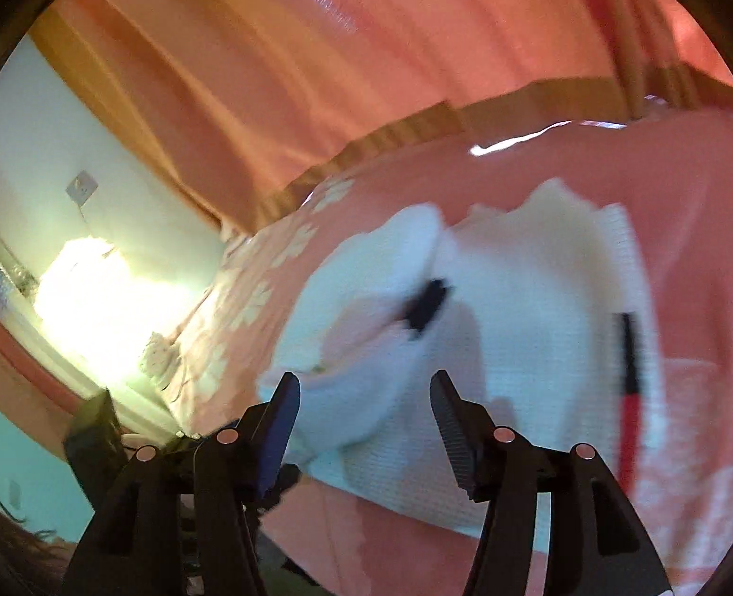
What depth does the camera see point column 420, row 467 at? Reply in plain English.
Somewhere near 16.9 cm.
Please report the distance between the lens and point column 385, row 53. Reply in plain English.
Roughly 33.8 cm from the viewpoint.
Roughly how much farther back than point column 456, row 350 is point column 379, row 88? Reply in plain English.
My estimate is 19.4 cm.
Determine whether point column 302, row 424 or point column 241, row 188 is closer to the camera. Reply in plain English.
Point column 302, row 424, by the look of it.
